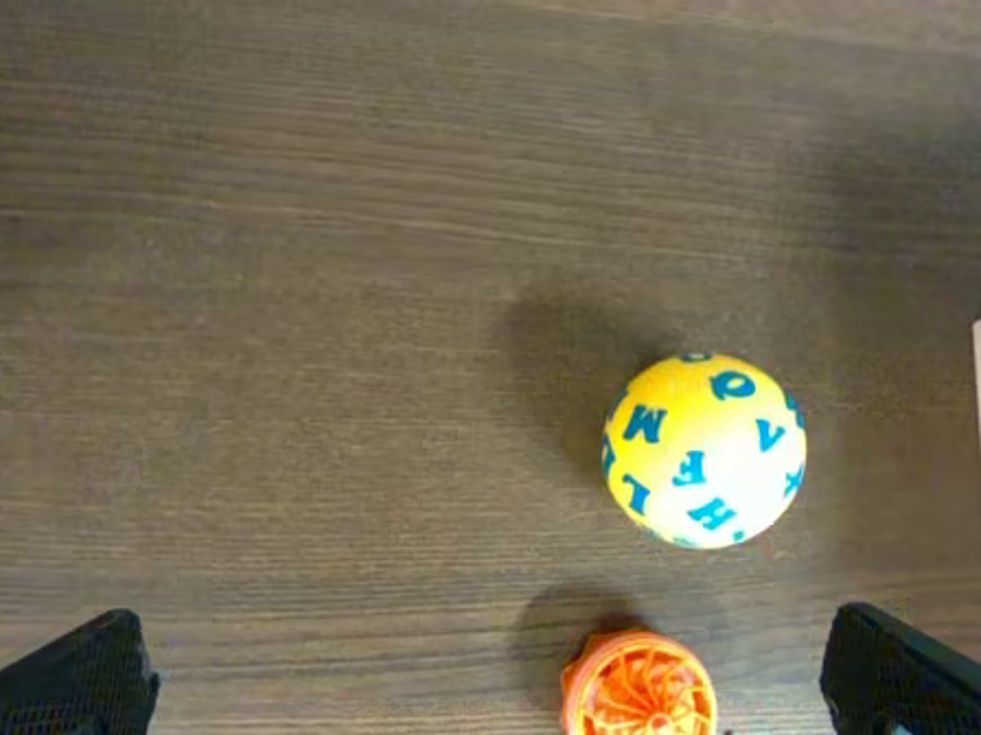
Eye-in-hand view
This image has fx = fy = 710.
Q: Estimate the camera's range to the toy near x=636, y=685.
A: 23.9 centimeters.
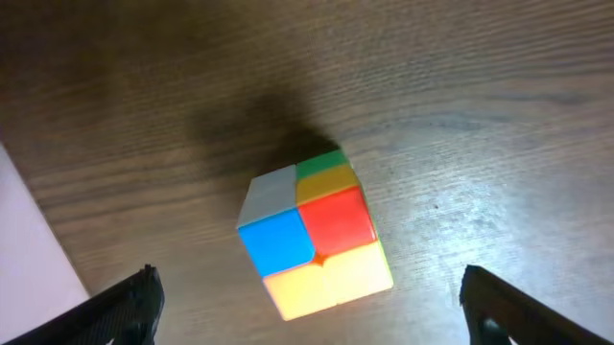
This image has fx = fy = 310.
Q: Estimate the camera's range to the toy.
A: 12.0 centimeters.
